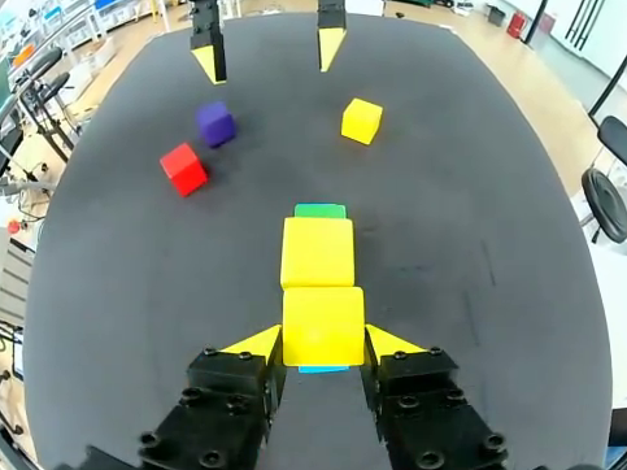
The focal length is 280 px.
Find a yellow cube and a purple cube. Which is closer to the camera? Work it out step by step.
Yellow cube: at (322, 322), depth ≈ 9.6 cm
Purple cube: at (216, 122), depth ≈ 23.1 cm
Compare the depths: 9.6 < 23.1
Answer: yellow cube
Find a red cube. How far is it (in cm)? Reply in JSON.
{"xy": [184, 170], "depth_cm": 20.4}
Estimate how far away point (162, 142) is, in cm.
25.4
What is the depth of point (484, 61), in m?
2.009
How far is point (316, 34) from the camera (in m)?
0.380
